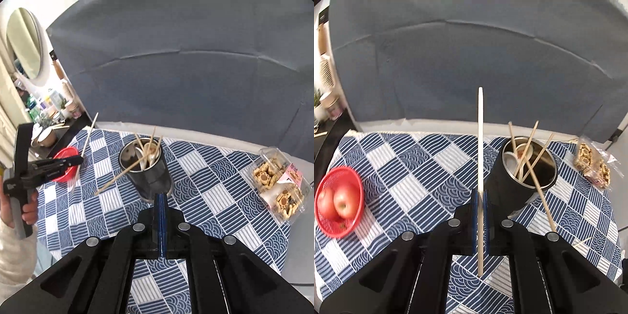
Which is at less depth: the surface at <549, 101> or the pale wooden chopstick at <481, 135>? In the comparison between the surface at <549, 101> and the pale wooden chopstick at <481, 135>, the closer to the camera is the pale wooden chopstick at <481, 135>.
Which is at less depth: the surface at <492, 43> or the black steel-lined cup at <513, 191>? In the comparison between the surface at <492, 43> and the black steel-lined cup at <513, 191>, the closer to the camera is the black steel-lined cup at <513, 191>.
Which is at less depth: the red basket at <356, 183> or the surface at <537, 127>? In the comparison between the red basket at <356, 183> and the surface at <537, 127>, the closer to the camera is the red basket at <356, 183>.
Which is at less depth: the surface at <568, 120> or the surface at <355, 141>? In the comparison between the surface at <568, 120> and the surface at <355, 141>, the closer to the camera is the surface at <355, 141>.
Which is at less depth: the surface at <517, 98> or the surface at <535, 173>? In the comparison between the surface at <517, 98> and the surface at <535, 173>, the closer to the camera is the surface at <535, 173>.
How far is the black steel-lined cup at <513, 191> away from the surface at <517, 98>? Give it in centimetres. From the black steel-lined cup at <513, 191> to the surface at <517, 98> it is 30.4 cm.
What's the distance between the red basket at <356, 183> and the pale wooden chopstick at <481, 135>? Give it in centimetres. The real-world distance between the red basket at <356, 183> and the pale wooden chopstick at <481, 135> is approximately 31.3 cm.
